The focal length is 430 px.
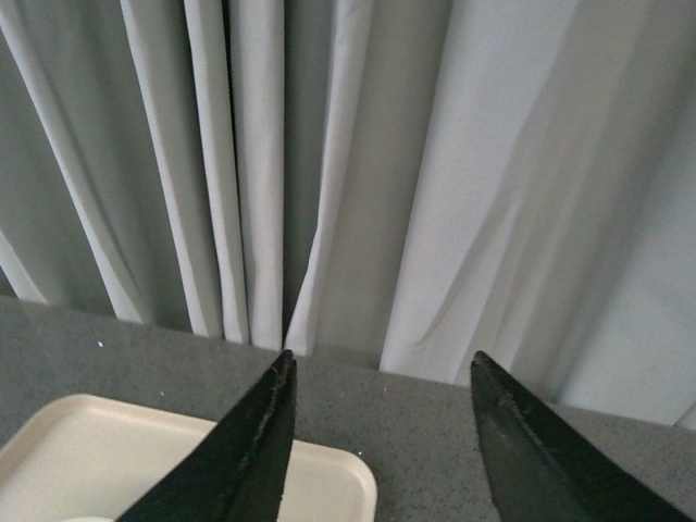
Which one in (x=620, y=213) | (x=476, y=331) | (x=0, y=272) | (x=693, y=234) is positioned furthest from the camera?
(x=0, y=272)

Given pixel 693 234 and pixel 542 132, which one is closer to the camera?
pixel 542 132

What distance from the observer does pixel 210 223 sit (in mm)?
409

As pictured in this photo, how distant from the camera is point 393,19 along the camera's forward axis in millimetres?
285

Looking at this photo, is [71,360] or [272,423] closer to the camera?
[272,423]

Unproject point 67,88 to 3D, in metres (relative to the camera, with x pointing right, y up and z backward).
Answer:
(-0.231, 0.146, -0.353)

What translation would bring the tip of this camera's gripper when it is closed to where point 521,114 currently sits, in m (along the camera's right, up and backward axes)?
(0.097, 0.114, -0.159)

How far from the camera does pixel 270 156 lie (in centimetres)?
34.1

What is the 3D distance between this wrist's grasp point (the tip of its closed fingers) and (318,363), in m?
0.372

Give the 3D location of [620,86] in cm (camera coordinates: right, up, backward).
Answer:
(17.1, 11.3, -27.0)

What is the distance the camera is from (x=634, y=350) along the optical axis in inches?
14.49

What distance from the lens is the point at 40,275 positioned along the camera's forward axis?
495mm

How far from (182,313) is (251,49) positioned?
0.324 m

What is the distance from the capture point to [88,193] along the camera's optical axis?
0.401 meters

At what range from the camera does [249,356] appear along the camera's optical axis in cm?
46.6

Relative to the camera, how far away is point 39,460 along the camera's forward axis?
0.355m

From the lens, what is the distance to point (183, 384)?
0.430m

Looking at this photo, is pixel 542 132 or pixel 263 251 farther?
pixel 263 251

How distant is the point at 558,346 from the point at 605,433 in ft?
0.292

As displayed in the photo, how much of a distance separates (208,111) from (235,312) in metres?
0.206

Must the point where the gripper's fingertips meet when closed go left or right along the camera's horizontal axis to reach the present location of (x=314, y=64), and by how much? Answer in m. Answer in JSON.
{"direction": "left", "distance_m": 0.032}

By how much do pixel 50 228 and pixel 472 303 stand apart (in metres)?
0.459

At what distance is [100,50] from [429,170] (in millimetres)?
288

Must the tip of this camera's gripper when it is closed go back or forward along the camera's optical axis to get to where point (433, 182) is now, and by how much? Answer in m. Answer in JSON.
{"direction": "forward", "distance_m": 0.215}

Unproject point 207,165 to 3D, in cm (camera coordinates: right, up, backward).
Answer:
(-11.7, 8.3, -35.7)

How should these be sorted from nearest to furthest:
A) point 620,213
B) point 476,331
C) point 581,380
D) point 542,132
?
point 542,132, point 620,213, point 476,331, point 581,380

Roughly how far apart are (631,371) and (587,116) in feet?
0.786
